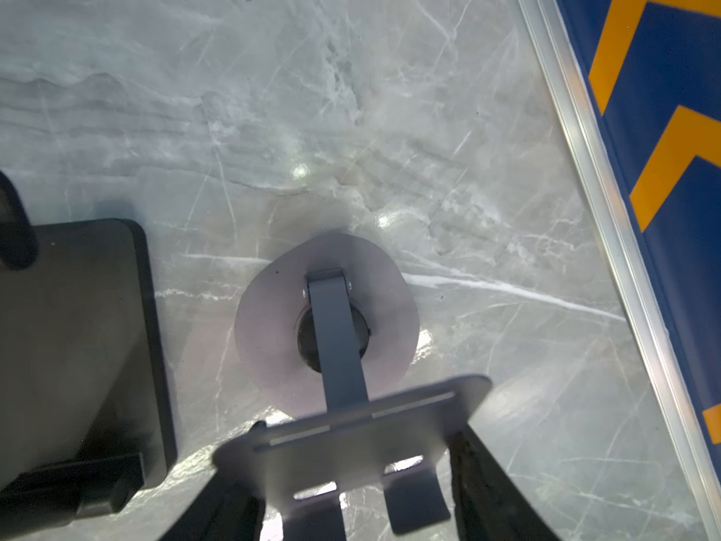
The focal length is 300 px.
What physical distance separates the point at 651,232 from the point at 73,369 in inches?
13.39

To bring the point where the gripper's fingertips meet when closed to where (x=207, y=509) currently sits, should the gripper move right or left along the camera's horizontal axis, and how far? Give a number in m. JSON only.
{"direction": "left", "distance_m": 0.030}

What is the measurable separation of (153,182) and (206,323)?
0.066 m

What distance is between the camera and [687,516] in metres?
0.186

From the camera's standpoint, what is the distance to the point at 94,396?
0.438ft

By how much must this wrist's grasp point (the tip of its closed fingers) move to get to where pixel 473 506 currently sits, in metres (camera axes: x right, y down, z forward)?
(0.024, -0.001, -0.029)

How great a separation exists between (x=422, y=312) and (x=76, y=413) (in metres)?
0.162

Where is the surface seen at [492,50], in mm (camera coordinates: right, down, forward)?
(67, -105, 152)

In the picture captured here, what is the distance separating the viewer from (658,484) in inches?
7.19

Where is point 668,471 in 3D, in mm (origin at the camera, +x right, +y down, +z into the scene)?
(183, 111, 182)

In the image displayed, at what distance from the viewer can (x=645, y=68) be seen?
0.561ft

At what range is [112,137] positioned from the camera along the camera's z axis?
0.137 metres

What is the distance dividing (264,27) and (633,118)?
222mm

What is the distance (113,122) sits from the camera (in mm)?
136

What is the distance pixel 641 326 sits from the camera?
174mm

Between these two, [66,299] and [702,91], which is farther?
[702,91]

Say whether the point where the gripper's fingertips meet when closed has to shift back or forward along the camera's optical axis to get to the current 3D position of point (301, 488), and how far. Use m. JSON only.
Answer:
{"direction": "back", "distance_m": 0.017}

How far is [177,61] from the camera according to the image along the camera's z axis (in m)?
0.137

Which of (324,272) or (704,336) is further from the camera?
(704,336)

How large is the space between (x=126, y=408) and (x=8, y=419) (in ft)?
0.155

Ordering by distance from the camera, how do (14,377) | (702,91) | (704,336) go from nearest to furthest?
1. (14,377)
2. (702,91)
3. (704,336)

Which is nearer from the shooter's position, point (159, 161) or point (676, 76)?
point (159, 161)

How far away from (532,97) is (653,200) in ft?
0.392

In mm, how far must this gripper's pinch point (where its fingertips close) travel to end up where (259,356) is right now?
73

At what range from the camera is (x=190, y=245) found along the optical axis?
14.4cm

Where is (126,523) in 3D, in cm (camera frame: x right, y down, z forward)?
(-11.3, 11.4, 15.0)

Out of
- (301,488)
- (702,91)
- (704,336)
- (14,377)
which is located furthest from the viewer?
(704,336)
